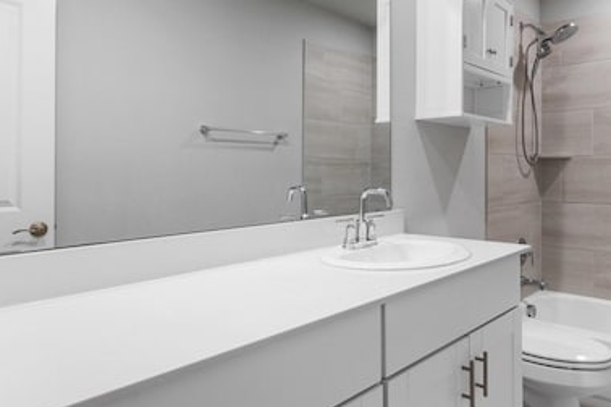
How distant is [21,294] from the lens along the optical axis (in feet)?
3.83

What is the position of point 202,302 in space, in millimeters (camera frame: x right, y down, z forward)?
(-207, 203, 1121)

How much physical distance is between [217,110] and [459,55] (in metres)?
1.05

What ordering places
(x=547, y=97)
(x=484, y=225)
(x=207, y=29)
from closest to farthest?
(x=207, y=29)
(x=484, y=225)
(x=547, y=97)

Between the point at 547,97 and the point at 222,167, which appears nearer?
the point at 222,167

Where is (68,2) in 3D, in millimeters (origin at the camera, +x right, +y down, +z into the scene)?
(-529, -460, 1206)

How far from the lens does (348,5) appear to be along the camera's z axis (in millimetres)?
1848

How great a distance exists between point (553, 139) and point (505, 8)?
4.04 feet

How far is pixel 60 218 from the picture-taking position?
4.00ft

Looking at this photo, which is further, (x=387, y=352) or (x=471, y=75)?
(x=471, y=75)

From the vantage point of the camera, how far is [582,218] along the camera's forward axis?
302 centimetres

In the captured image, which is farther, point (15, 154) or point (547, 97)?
point (547, 97)

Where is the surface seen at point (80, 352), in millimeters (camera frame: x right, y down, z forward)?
(-341, 227, 863)

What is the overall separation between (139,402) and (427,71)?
5.65 feet

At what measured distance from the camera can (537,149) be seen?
3.11 meters

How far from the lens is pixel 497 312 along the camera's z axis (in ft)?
5.18

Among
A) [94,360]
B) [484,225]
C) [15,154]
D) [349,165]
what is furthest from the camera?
[484,225]

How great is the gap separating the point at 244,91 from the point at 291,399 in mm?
919

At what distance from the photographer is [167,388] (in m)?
0.80

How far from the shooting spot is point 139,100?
52.1 inches

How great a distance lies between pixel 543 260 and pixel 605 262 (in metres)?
0.38

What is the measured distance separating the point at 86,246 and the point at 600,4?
122 inches

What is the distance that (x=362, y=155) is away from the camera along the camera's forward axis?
6.37ft
